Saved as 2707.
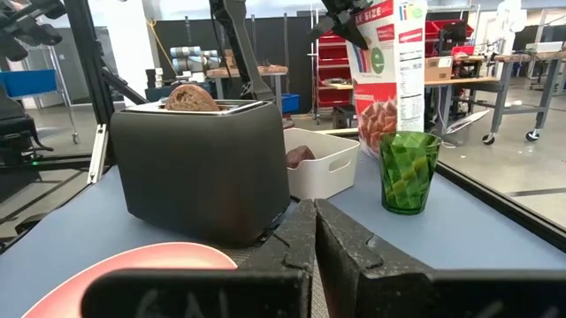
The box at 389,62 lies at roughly 0.512 m from the camera.
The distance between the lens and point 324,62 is 4.227 m.
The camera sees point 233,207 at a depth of 0.340 m.
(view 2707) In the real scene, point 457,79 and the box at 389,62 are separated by 3.023 m, point to point.
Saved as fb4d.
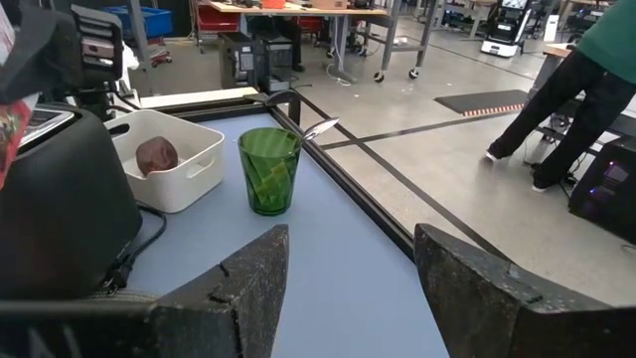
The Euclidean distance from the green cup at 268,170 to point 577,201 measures 2.180 m.
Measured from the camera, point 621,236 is 1.740 m away.
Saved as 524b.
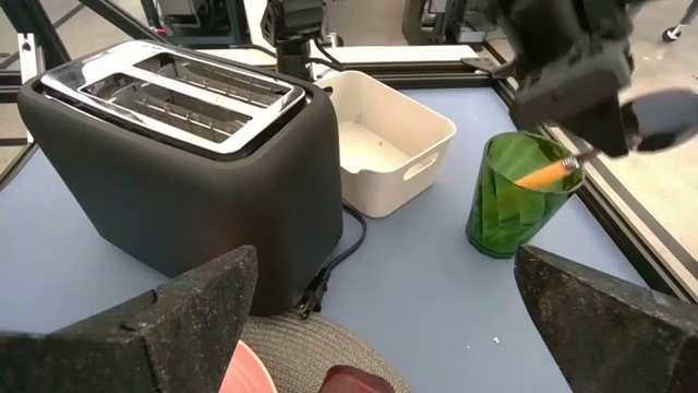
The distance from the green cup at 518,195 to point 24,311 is 0.464 m.
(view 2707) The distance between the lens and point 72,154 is 0.757 m.
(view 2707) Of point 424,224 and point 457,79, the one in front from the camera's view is point 424,224.
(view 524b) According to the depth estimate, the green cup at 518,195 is 0.318 m from the camera.
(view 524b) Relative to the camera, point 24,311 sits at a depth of 0.317 m.
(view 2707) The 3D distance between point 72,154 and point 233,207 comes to 0.666 m.
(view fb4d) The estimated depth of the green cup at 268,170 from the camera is 0.430 m.
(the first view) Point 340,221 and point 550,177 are 3.068 m apart.
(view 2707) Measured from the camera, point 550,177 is 2.272 m away.
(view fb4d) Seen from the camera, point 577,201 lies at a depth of 1.885 m.
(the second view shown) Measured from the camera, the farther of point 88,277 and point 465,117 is point 465,117.
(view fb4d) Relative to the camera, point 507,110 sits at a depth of 3.175 m.
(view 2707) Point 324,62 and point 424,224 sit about 4.152 m from each other.
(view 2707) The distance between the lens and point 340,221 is 0.082 m.
